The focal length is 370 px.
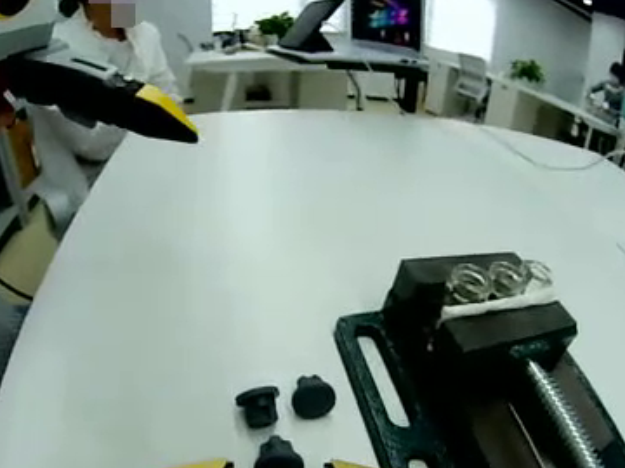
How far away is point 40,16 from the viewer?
143mm

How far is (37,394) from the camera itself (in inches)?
5.09

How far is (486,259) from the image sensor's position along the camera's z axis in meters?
0.184

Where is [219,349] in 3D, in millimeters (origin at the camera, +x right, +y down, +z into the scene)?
(-45, 56, 171)

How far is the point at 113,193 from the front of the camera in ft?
1.034

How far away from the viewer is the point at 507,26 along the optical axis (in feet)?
12.583

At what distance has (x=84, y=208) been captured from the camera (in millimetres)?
288

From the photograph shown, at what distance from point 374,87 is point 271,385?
4529 millimetres

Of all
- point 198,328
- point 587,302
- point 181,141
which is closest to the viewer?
point 198,328

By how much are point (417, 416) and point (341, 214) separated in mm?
186

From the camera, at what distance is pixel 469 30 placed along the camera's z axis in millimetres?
3920

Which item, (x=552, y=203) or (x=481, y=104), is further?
(x=481, y=104)

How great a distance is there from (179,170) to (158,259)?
16.1cm

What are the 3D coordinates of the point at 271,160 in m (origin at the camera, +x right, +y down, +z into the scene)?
(-0.043, -0.081, 0.394)

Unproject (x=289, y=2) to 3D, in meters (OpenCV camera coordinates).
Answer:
(-0.190, -2.737, 3.707)

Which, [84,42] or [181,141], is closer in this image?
[181,141]

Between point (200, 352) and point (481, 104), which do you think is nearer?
point (200, 352)

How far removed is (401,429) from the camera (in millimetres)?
136

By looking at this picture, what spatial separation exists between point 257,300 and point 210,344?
4.0 cm

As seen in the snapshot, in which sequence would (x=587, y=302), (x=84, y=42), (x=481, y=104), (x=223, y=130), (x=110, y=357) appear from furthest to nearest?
(x=481, y=104), (x=84, y=42), (x=223, y=130), (x=587, y=302), (x=110, y=357)

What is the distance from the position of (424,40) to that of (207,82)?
248.4cm

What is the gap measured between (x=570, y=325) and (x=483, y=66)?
14.584 ft

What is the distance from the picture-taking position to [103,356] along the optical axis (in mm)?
157
